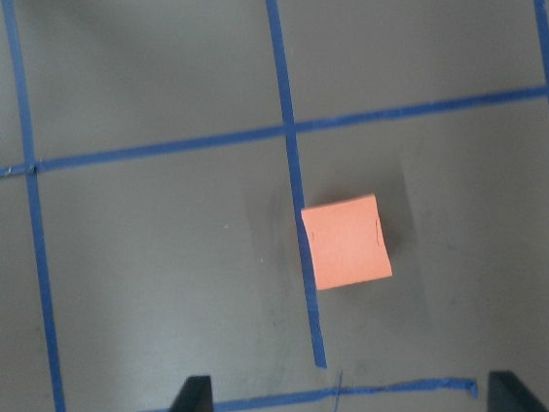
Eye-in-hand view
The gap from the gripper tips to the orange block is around 19.7 cm.
